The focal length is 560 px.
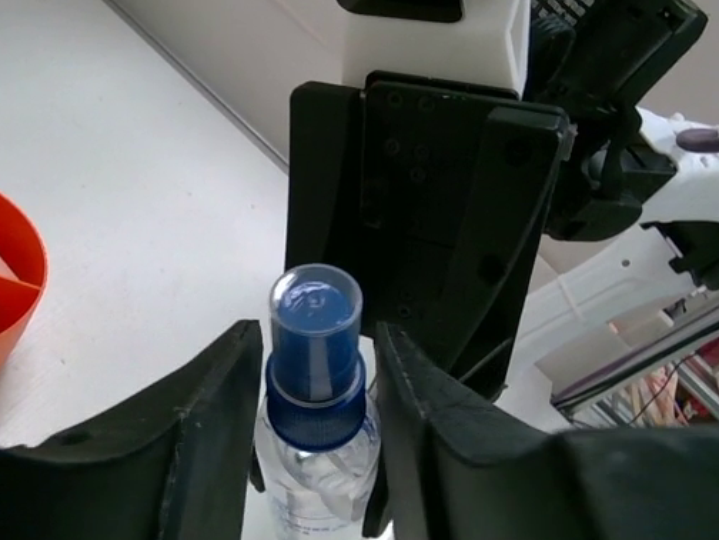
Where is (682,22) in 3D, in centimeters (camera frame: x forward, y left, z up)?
(20.5, -11.7, 9.0)

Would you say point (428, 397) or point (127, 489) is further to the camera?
point (428, 397)

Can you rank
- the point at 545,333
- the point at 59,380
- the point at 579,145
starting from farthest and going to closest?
the point at 545,333, the point at 59,380, the point at 579,145

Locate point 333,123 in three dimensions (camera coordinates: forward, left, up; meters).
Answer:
(0.171, 0.008, 0.045)

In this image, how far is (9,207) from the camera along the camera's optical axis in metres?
0.387

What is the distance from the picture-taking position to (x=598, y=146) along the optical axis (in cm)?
26.1

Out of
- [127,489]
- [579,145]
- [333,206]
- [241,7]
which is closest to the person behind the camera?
[127,489]

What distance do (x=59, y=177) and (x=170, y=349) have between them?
210mm

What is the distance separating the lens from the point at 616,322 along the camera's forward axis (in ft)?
2.702

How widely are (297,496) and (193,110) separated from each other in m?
0.706

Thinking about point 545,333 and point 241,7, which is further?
point 241,7

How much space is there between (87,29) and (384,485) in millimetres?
768

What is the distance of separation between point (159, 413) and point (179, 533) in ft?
0.059

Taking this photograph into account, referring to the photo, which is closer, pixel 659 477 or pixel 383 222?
pixel 659 477

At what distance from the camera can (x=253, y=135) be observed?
0.816 metres

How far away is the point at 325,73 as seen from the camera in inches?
31.32

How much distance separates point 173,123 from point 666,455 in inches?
29.48

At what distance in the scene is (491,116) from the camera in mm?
152

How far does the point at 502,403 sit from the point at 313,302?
0.737m

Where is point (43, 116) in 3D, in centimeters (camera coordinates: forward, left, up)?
(57.9, 33.7, 16.3)

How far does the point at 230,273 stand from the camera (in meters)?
0.616

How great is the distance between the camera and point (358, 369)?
0.380 feet

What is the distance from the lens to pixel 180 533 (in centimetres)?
7.5
